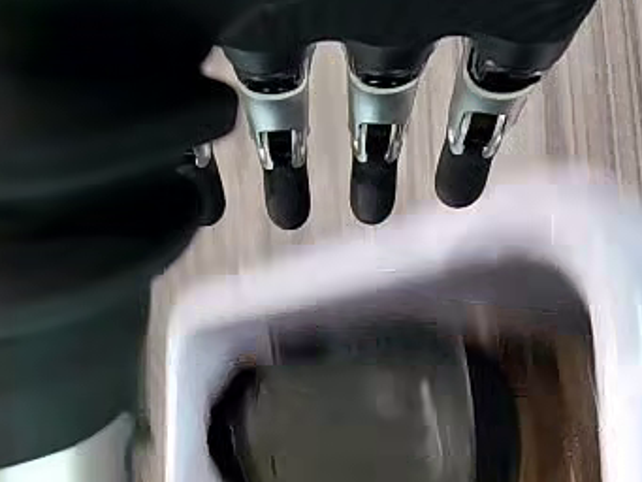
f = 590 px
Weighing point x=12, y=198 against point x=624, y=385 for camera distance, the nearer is point x=12, y=198.
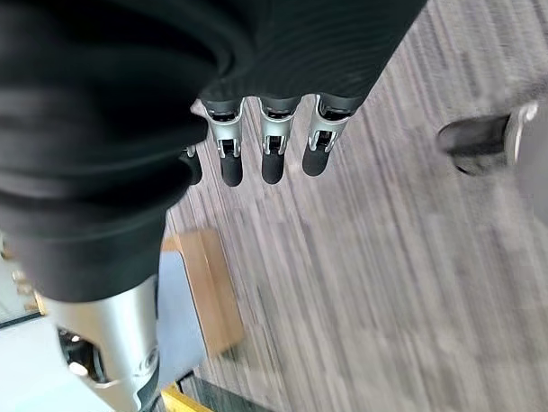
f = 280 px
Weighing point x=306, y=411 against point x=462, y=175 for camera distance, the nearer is point x=462, y=175.
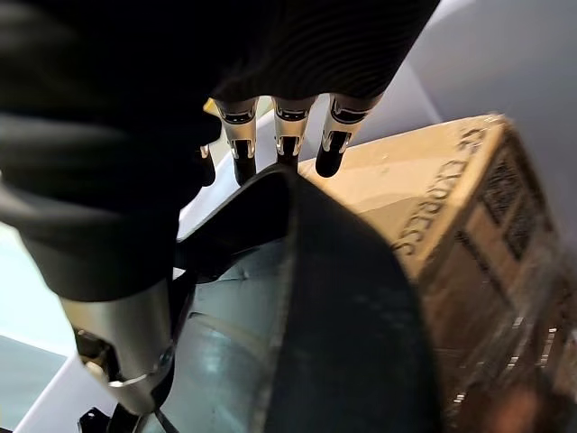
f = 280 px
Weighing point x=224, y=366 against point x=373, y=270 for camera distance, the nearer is point x=373, y=270.
